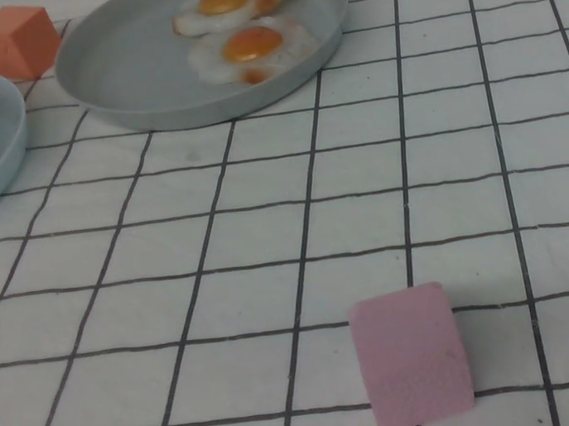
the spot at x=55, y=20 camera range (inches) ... 24
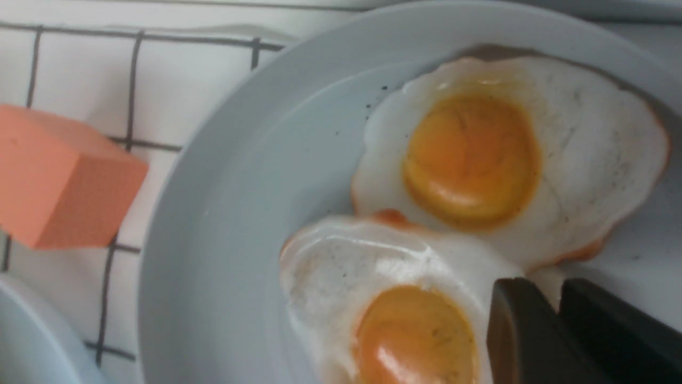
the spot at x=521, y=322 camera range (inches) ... 4
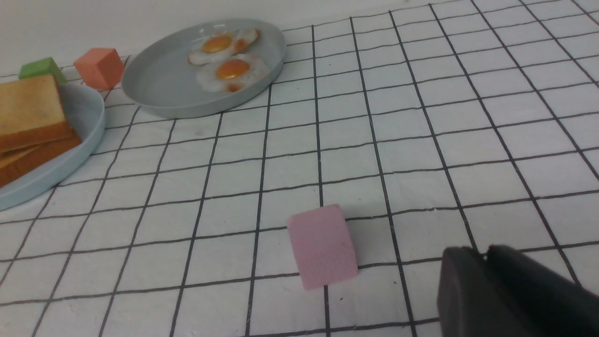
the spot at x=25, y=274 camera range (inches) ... 12
